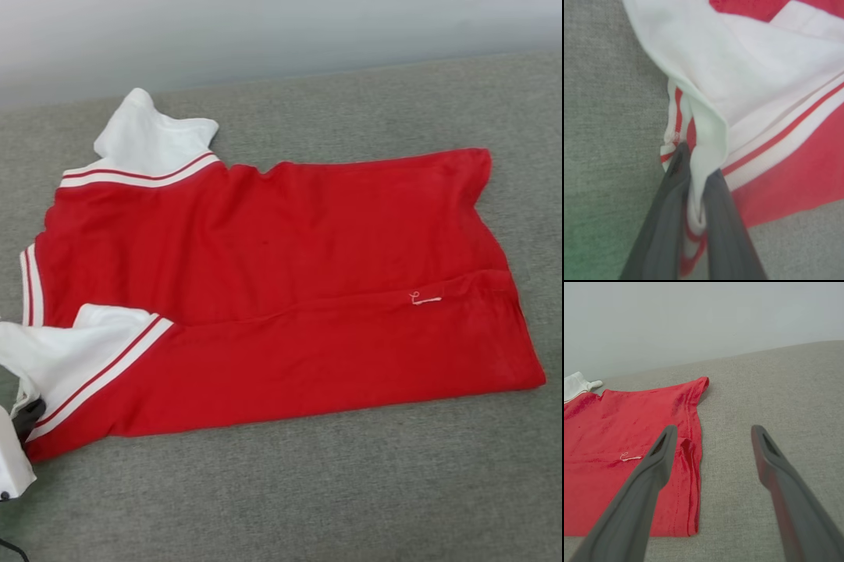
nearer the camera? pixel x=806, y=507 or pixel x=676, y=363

pixel x=806, y=507

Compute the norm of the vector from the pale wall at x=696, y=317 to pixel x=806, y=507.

21.0 inches

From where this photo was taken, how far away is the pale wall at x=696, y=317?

19.7 inches

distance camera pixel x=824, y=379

11.3 inches

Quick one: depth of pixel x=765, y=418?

9.9 inches

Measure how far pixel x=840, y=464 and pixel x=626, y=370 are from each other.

24.4 inches

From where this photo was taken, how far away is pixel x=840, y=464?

7.6 inches

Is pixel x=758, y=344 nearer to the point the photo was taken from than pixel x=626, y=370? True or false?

true

